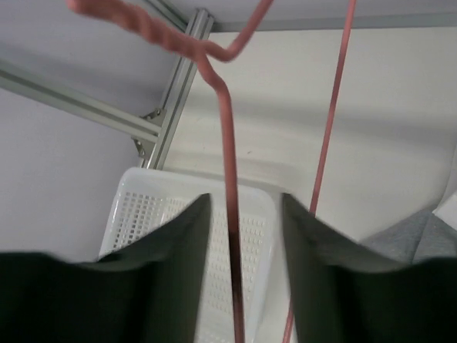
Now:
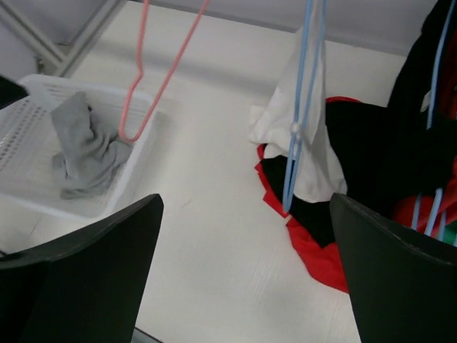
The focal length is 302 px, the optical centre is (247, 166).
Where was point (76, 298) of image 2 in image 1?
on the gripper
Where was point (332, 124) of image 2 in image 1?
out of view
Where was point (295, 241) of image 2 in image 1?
out of view
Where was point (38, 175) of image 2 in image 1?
hidden
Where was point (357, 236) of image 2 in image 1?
on the gripper
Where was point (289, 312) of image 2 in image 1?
out of view
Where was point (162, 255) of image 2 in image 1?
out of view
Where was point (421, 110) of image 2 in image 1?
out of view
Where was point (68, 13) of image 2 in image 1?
[154, 70]
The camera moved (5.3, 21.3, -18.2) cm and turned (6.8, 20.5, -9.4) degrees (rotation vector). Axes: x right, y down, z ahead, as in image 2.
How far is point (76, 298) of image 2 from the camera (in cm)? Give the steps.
Same point in image 1: it moves with the camera, so can't triangulate
Depth ≈ 7.8 cm
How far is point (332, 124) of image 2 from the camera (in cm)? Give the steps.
Same point in image 1: out of view, so can't triangulate
Depth ≈ 55.7 cm
